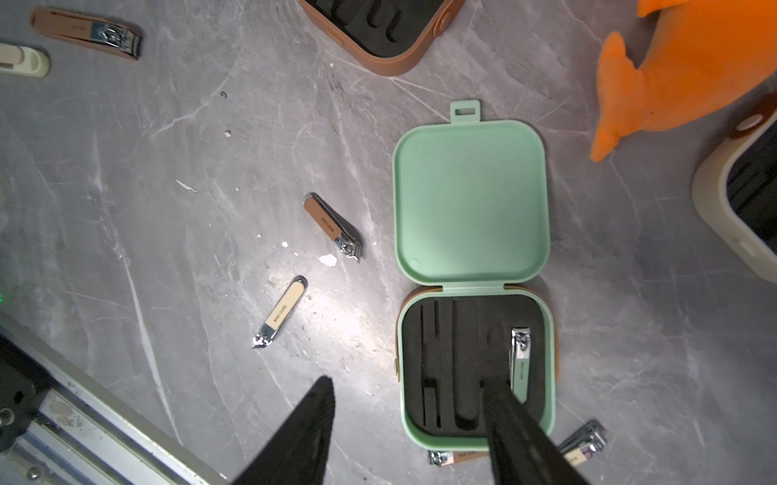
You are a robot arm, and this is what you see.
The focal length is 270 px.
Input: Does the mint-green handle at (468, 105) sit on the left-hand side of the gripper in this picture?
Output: nope
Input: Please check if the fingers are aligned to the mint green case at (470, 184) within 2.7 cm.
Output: nope
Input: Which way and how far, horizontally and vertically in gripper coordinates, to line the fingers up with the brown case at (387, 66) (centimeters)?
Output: left 0.7, up 10.3
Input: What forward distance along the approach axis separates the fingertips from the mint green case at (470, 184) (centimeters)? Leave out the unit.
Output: 13.5
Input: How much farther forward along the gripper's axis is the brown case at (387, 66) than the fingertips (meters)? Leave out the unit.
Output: 0.155
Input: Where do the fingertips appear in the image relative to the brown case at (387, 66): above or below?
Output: below
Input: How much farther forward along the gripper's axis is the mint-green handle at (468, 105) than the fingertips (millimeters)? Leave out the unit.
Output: 154
